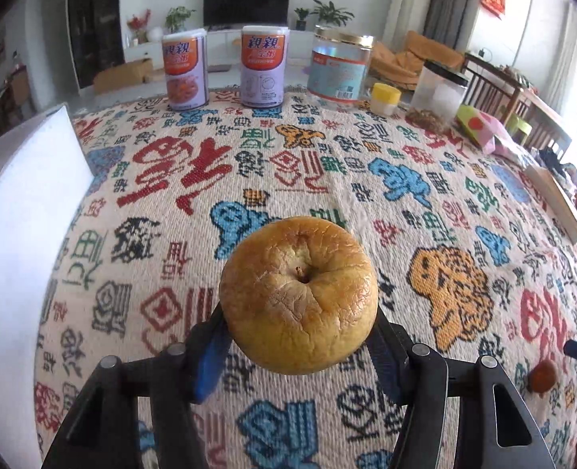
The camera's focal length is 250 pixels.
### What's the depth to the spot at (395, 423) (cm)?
10.7 centimetres

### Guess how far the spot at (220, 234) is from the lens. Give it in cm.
18.3 centimetres

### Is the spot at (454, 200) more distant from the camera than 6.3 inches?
Yes

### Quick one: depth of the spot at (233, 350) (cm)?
13.3 centimetres

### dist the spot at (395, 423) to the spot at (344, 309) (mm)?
105 millimetres

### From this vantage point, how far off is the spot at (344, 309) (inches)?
3.1 inches

